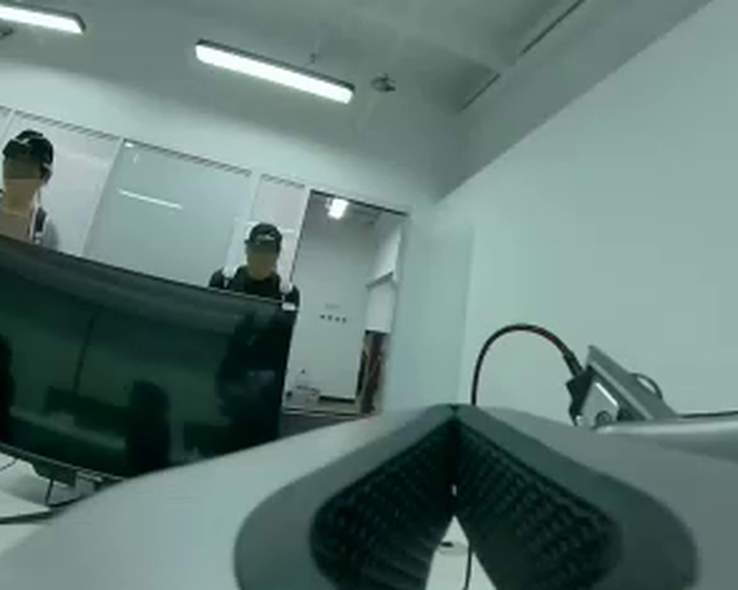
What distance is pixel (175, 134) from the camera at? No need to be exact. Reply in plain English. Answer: It's roughly 10 ft from the lens.
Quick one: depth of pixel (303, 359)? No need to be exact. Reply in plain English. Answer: About 12 ft.
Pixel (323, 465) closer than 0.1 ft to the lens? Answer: nope
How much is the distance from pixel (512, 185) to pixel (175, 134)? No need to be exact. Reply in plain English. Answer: Just about 9 ft.
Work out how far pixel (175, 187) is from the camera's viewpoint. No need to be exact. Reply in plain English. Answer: Estimated at 10 ft.
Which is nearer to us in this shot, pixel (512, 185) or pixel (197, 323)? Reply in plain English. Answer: pixel (197, 323)
